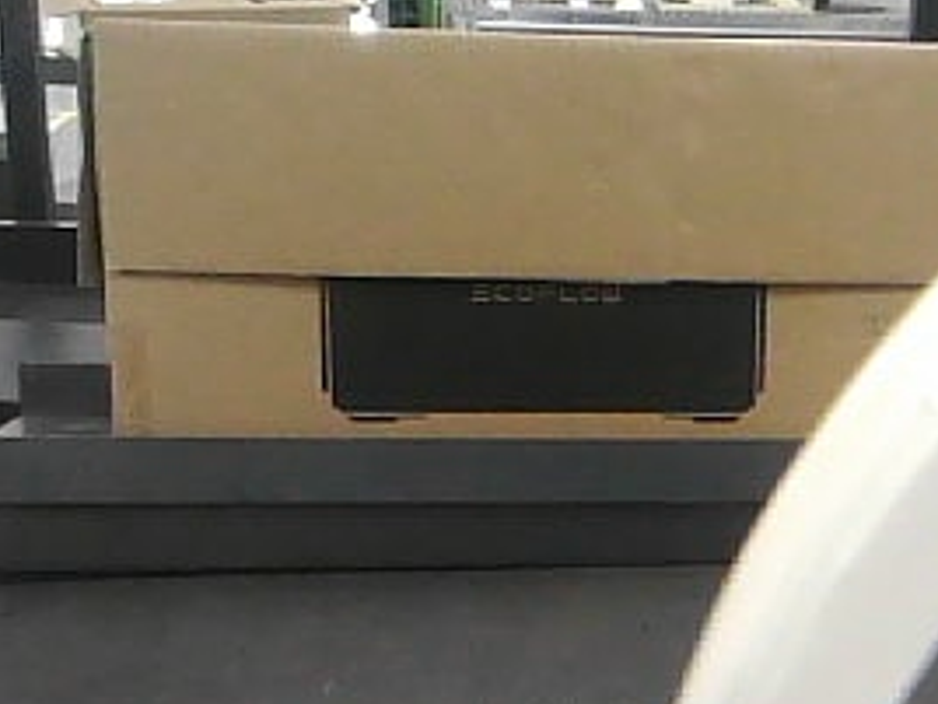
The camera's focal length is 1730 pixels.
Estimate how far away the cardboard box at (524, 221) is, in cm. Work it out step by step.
True size ≈ 21.3 cm
Edge pixels: (521, 435), (528, 36)
Size in pixels = sqrt((528 - 521)^2 + (435 - 36)^2) = 399 px
Depth = focal length * true size / size in pixels = 1730 * 21.3 / 399 = 92.4 cm
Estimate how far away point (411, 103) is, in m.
0.900
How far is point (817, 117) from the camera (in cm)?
92.7
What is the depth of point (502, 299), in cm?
93.6
